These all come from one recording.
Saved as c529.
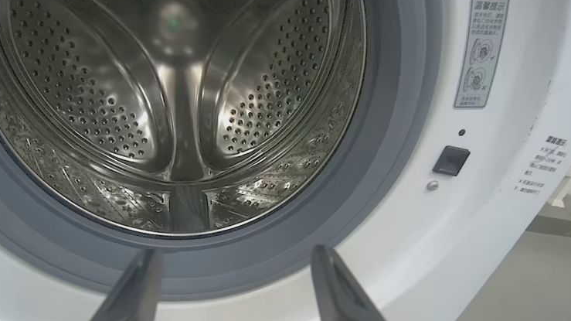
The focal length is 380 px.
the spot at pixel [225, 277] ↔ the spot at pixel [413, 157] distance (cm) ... 20.0
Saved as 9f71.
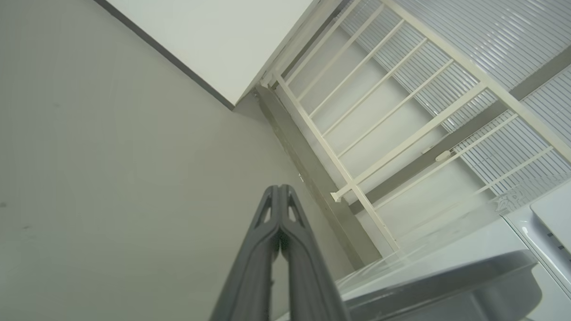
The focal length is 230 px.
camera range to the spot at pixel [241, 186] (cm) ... 107.2
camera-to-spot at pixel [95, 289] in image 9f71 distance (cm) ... 50.4
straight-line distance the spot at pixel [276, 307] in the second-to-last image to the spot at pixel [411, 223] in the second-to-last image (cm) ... 15.4
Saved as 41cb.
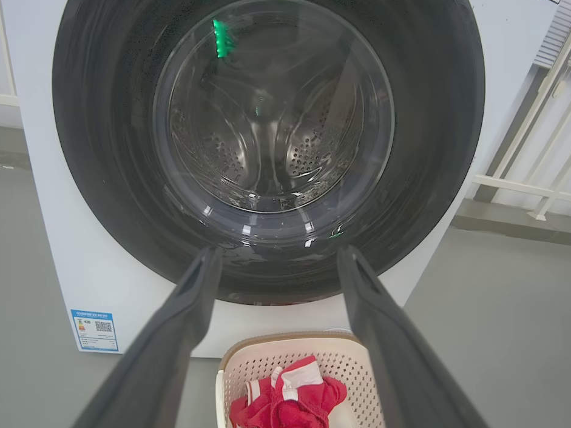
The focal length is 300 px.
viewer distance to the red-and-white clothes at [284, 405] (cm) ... 46.1
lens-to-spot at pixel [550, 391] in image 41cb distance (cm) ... 77.3
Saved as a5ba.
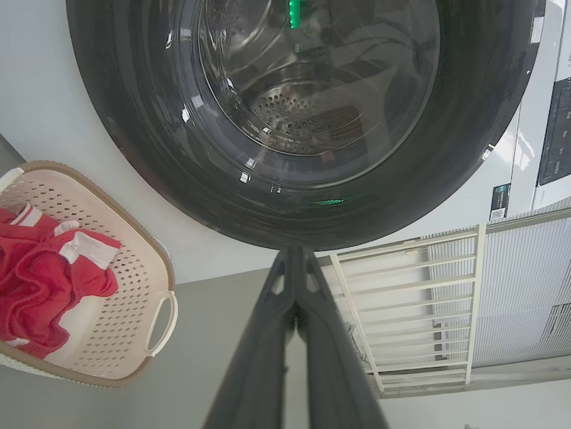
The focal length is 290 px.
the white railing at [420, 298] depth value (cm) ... 173.8
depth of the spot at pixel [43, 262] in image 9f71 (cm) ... 46.6
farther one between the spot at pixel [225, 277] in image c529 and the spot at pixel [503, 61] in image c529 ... spot at pixel [225, 277] in image c529
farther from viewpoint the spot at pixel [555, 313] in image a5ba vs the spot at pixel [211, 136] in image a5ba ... spot at pixel [555, 313] in image a5ba
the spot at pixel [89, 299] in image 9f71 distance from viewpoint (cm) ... 48.5
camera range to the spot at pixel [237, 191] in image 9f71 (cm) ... 103.3
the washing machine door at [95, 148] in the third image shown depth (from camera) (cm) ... 37.3
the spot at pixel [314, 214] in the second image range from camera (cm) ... 126.0
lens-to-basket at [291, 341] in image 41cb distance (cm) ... 55.1
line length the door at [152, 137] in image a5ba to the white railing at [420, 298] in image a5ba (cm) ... 178.0
